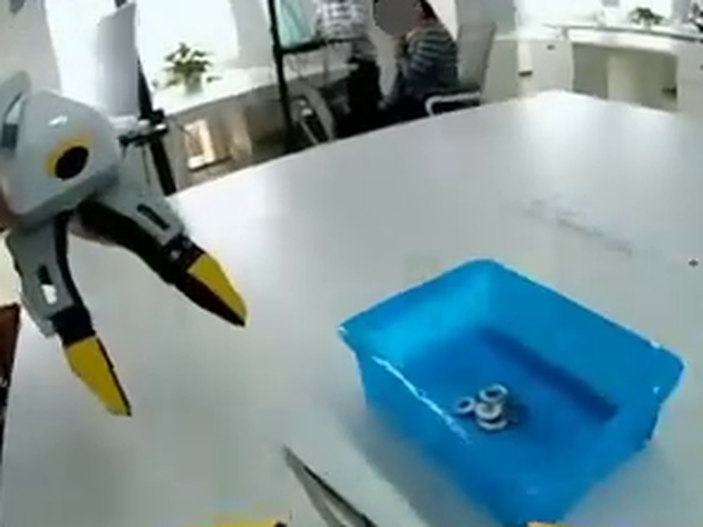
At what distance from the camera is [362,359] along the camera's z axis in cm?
28.8

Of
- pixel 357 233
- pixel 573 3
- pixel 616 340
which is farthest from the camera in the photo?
pixel 573 3

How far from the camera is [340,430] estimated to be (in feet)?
0.95

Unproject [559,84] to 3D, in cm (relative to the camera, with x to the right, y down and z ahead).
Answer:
(129.6, -117.8, 287.8)

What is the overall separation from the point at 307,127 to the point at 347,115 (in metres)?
0.22

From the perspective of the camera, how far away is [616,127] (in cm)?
79.7

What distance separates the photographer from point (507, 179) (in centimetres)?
61.7

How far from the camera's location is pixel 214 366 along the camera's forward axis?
1.213 feet

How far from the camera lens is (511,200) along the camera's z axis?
0.55 meters

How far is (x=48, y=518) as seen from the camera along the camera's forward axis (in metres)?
0.25

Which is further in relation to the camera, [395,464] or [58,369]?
[58,369]

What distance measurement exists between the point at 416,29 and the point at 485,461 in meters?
2.20

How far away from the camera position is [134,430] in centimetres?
31.7

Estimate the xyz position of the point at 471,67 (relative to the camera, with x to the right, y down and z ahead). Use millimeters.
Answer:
(537, -924, 2171)

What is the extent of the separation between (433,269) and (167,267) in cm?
23.8

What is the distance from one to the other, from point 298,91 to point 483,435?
2265mm

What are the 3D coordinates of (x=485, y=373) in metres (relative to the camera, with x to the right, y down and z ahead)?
(0.086, 0.071, 0.309)

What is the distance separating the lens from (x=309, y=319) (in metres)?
0.41

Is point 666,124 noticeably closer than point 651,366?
No

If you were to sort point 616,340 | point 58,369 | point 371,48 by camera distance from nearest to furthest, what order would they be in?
point 616,340 → point 58,369 → point 371,48

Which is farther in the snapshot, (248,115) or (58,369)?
(248,115)

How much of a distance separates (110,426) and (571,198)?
0.52m

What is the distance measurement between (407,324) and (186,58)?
3162 mm
